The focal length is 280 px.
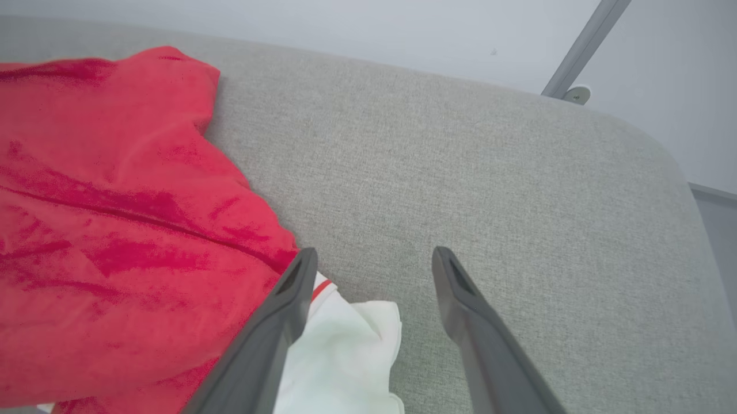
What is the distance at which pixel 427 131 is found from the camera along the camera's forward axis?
0.892ft

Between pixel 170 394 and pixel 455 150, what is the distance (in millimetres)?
269

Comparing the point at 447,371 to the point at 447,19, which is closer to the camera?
the point at 447,371

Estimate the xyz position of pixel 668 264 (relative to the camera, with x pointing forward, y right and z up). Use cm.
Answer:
(23.1, 25.3, -5.0)

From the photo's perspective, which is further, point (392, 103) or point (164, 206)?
point (392, 103)

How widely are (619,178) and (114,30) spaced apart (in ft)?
1.910

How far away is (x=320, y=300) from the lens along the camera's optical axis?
0.160 metres

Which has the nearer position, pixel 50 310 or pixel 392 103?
pixel 50 310

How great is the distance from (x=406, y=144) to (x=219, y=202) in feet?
0.527

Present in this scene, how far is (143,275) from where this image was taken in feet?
0.570

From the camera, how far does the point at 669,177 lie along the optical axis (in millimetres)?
285

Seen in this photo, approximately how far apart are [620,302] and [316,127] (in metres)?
0.283

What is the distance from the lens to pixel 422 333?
0.189 m

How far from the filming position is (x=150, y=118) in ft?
0.703

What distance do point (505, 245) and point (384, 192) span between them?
0.103 m

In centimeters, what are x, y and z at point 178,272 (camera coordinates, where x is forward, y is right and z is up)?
(17.1, -11.3, -4.0)

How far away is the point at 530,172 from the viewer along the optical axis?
260 mm

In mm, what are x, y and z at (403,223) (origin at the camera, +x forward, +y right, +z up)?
(223, 28, -14)

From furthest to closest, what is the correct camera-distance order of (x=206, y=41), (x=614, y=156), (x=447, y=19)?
(x=447, y=19)
(x=206, y=41)
(x=614, y=156)

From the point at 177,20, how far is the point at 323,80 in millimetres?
368

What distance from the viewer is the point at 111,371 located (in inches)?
5.53

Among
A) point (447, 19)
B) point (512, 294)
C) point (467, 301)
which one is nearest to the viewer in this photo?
point (467, 301)

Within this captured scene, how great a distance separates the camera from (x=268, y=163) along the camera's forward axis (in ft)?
0.779
